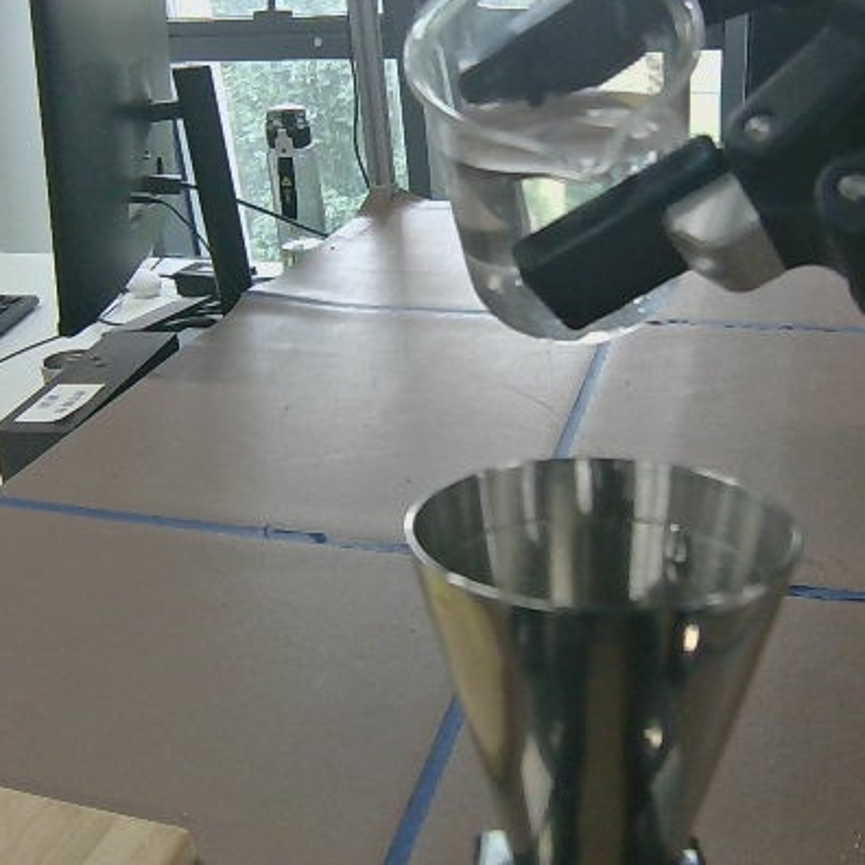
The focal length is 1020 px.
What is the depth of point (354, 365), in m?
0.924
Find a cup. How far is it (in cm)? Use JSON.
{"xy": [538, 127], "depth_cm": 17.8}
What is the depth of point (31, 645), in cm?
58.5
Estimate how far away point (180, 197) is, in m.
1.221
